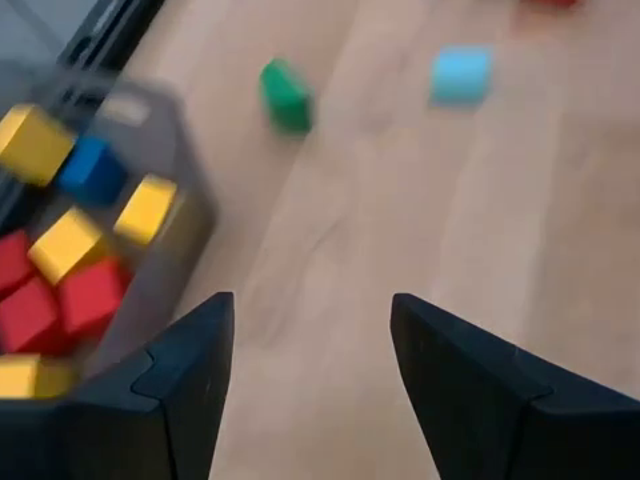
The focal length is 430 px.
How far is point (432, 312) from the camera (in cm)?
9.1
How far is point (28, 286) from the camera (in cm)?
22.9
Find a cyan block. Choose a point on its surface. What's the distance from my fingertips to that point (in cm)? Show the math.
Where the fingertips would meet: pixel (312, 319), depth ≈ 11.0 cm
Cyan block: pixel (460, 86), depth ≈ 25.3 cm
Ahead = object depth - fingertip depth = 25.3 - 11.0 = 14.3 cm
Right of the fingertips ≈ 10.0 cm
Down from the fingertips ≈ -11.2 cm
Distance = √(ahead² + right² + down²) = √(14.3² + 10.0² + (-11.2)²) = 20.7 cm
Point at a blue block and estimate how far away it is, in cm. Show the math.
Pixel: (92, 175)
Edges: (69, 159), (122, 187)
Size in the image = √((122 - 69)² + (187 - 159)²) = 60 px
True size ≈ 3.6 cm
Depth = focal length · true size / size in the image = 430 · 3.6 / 60 = 25.8 cm
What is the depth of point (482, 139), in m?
0.250
